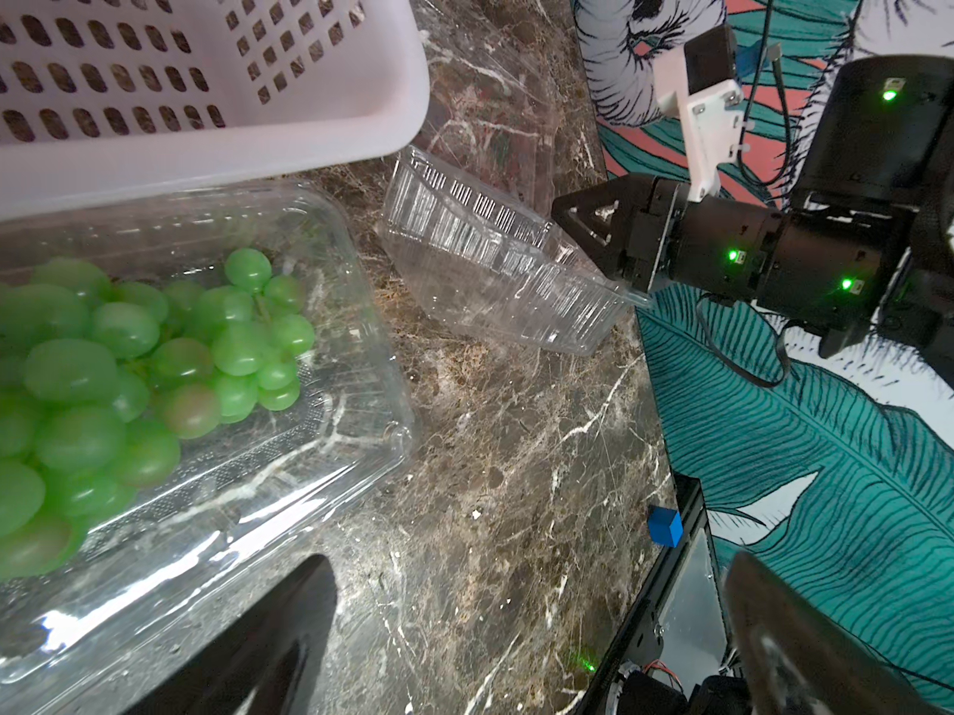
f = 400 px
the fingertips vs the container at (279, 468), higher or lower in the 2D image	Lower.
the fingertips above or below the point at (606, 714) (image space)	Above.
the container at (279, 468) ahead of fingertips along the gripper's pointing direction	0.102m.
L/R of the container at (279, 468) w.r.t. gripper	Left.
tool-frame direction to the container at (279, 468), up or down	Down.
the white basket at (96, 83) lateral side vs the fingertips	Left.
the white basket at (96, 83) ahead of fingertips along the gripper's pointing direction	0.138m.
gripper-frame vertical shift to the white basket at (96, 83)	Up: 0.105m.
